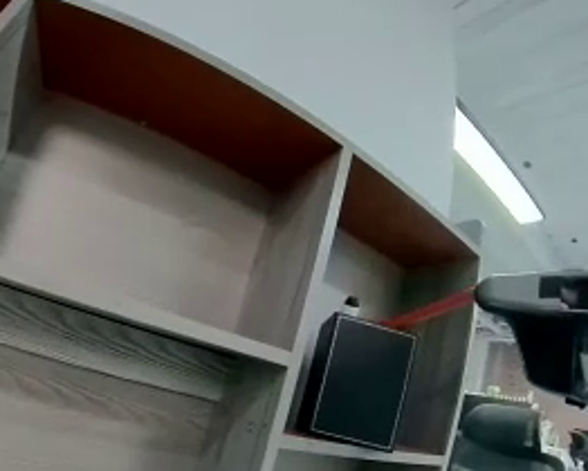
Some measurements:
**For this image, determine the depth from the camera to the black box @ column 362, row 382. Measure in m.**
0.289 meters

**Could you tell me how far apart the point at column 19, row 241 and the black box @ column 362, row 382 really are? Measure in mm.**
359 millimeters

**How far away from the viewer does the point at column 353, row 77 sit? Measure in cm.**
59.2 centimeters

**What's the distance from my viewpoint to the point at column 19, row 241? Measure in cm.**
27.6 centimeters

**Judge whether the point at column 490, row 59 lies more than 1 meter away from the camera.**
yep

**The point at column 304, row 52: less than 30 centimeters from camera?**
nope

